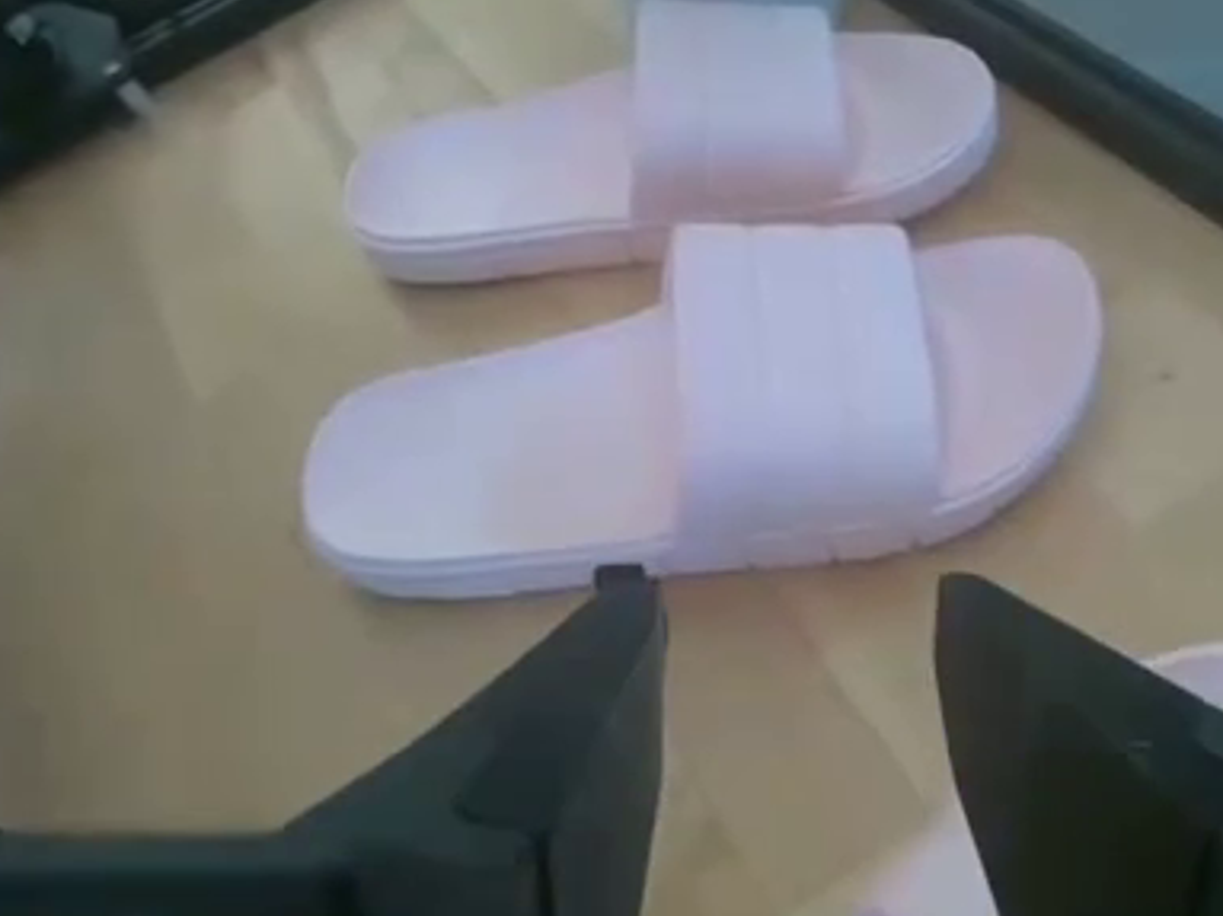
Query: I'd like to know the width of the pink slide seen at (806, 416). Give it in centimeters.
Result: roughly 10.1 centimeters
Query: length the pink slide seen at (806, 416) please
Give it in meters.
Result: roughly 0.246 meters
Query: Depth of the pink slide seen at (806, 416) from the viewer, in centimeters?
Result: roughly 27.7 centimeters
